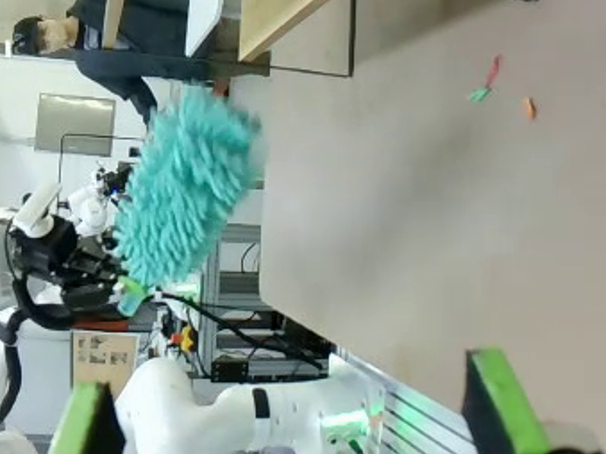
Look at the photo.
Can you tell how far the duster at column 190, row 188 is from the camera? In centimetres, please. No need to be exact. 57
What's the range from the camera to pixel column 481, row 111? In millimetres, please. 576
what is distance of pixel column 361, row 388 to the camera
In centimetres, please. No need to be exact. 109
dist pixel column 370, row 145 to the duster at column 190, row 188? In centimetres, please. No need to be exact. 31
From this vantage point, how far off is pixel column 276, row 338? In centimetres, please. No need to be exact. 267
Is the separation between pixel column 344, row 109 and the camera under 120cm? yes
